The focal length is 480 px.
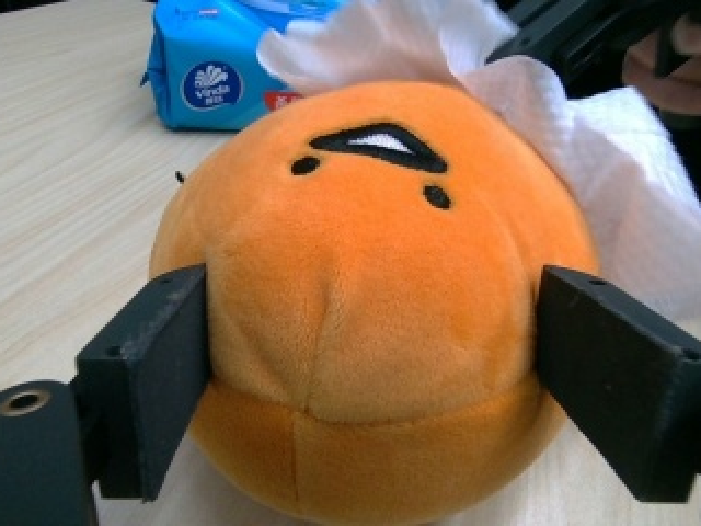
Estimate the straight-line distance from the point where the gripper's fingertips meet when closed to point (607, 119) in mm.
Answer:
87

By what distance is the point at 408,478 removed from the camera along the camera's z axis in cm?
8.2

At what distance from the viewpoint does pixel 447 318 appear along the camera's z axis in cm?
8.2

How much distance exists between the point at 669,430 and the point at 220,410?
7.1cm

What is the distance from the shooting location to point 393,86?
11.2 centimetres

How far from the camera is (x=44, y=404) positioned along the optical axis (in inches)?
2.27

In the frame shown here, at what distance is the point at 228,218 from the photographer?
3.53 inches

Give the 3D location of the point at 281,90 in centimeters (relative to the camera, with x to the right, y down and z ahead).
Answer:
(-4.3, -10.6, 29.0)

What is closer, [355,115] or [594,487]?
[355,115]

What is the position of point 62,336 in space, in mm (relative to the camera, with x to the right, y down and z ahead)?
(-107, 27, 171)

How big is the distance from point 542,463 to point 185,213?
140 millimetres

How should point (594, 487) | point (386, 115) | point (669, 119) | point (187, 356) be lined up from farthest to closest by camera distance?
1. point (669, 119)
2. point (594, 487)
3. point (386, 115)
4. point (187, 356)

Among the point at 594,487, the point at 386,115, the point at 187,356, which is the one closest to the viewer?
the point at 187,356

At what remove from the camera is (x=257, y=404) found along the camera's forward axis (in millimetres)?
83

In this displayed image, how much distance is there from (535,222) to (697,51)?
4.55 inches

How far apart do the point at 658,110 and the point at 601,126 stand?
11.3cm

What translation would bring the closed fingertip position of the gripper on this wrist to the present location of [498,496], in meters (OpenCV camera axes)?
(0.041, 0.065, 0.036)

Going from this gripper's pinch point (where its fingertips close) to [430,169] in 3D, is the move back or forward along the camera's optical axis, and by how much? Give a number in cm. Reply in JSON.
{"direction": "back", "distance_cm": 2.0}

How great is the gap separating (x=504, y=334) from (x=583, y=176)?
2.79 inches

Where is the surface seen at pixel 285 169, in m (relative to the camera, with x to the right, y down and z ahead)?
(-0.013, -0.018, 0.093)

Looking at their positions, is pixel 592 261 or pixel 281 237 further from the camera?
pixel 592 261

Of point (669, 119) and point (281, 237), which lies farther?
point (669, 119)

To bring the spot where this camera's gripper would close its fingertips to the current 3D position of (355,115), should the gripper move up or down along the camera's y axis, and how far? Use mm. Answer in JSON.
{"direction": "up", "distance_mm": 39}

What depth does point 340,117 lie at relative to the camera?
0.334 feet

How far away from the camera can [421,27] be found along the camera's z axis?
0.141 meters

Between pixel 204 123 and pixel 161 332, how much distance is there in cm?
25.4

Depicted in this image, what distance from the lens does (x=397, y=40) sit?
0.473 ft
